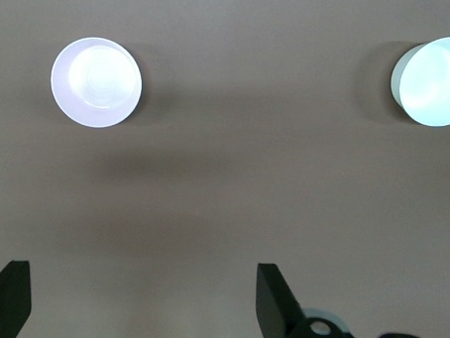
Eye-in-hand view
To fit around the pink bowl near (96, 82), the fingers should spread 4.9 inches.
The pink bowl near (96, 82) is at a depth of 21.7 inches.
The distance between the lens and the white bowl near (436, 79) is 21.0 inches.
